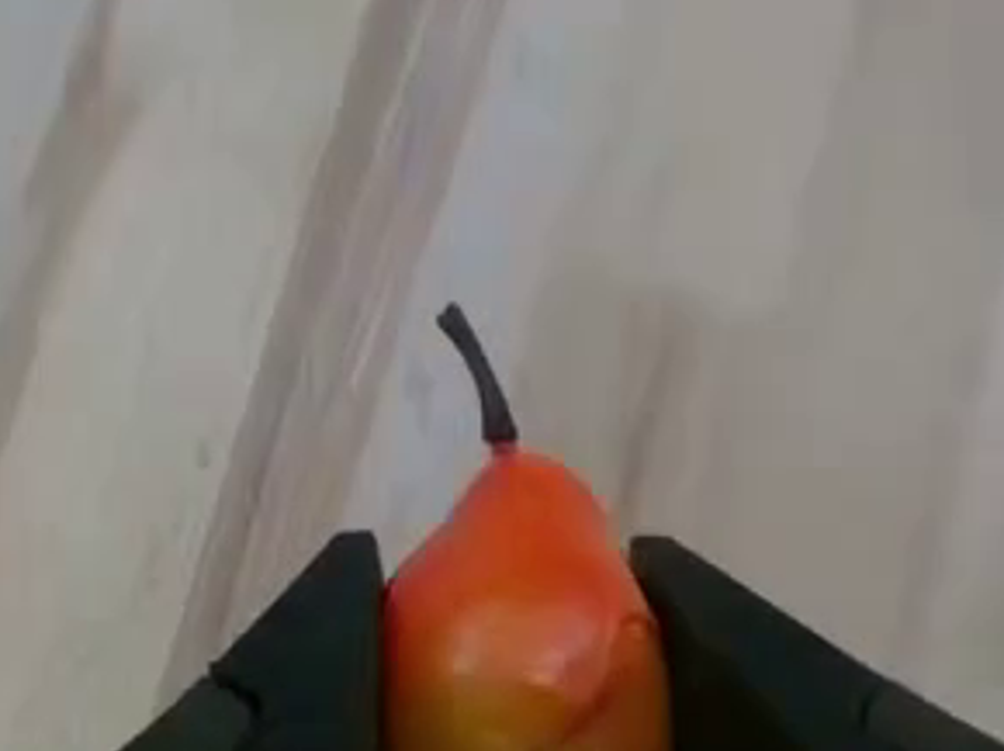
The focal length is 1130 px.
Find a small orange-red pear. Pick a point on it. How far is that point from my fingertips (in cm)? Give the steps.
Where the fingertips would meet: pixel (510, 577), depth ≈ 11.0 cm
Small orange-red pear: pixel (524, 669), depth ≈ 8.5 cm
Ahead = object depth − fingertip depth = 8.5 − 11.0 = -2.5 cm
Right of the fingertips ≈ -0.1 cm
Down from the fingertips ≈ 0.3 cm
Straight-line distance = √(ahead² + right² + down²) = √((-2.5)² + (-0.1)² + 0.3²) = 2.5 cm
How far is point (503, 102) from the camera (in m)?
0.22
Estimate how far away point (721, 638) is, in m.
0.08
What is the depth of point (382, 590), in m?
0.09
